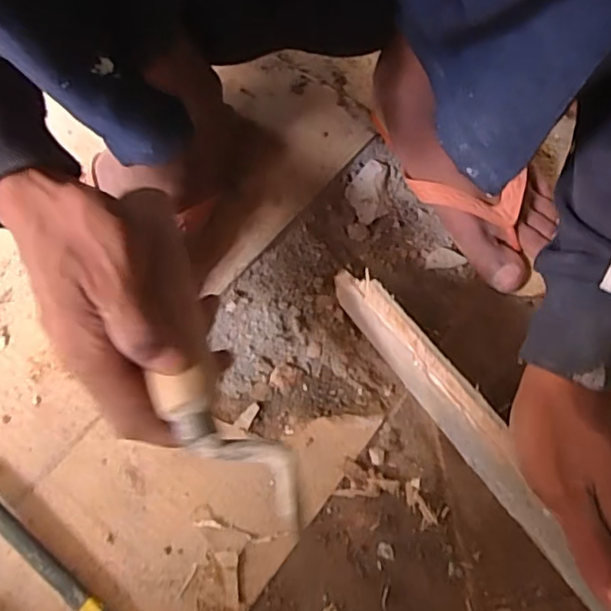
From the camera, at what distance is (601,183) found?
27.1 cm

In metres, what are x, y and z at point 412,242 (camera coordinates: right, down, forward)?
(0.087, -0.052, 0.462)

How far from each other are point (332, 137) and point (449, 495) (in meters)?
0.294

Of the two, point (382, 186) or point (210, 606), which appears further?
point (382, 186)

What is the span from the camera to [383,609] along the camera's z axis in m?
0.341

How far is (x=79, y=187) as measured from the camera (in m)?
0.277

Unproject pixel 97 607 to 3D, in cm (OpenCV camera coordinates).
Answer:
(-10.8, 15.8, 34.0)

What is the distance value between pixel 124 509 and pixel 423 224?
0.950 ft

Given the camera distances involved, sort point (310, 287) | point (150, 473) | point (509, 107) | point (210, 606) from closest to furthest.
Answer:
point (509, 107)
point (210, 606)
point (150, 473)
point (310, 287)

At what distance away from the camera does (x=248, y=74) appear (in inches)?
20.68

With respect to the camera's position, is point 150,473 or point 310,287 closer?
point 150,473

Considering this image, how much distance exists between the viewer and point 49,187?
0.276 m

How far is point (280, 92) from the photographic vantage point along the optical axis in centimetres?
51.6

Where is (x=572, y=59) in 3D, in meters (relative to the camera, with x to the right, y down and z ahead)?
(0.102, -0.094, 0.208)

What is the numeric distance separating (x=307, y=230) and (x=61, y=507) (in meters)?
0.245

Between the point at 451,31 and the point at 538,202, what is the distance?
205 millimetres

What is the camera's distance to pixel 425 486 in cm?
37.0

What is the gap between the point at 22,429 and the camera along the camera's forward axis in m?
0.393

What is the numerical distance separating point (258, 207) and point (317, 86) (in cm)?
14.0

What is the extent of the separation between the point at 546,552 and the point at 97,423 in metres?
0.283

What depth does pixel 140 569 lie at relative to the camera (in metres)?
0.355

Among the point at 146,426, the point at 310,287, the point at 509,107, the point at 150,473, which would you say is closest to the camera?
the point at 509,107

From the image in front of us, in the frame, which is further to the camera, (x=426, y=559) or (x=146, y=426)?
(x=426, y=559)
